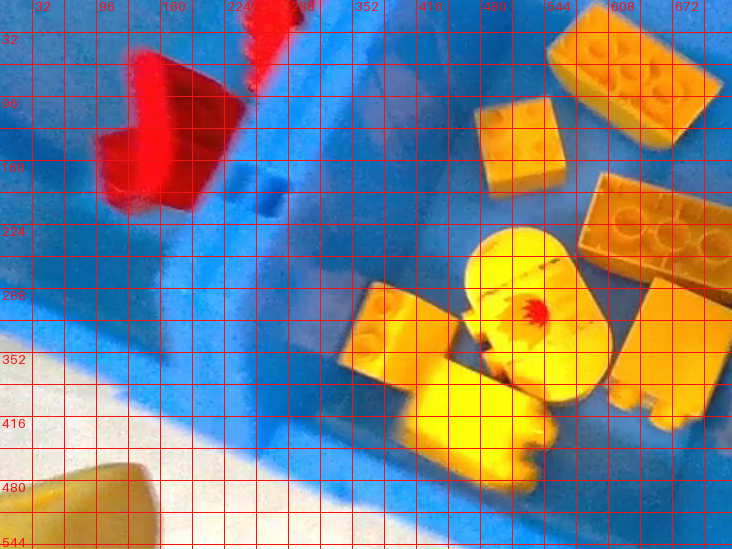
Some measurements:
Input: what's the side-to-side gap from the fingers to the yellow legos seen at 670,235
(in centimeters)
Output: 7.1 right
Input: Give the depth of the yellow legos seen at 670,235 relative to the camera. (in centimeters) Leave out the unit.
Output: 25.8
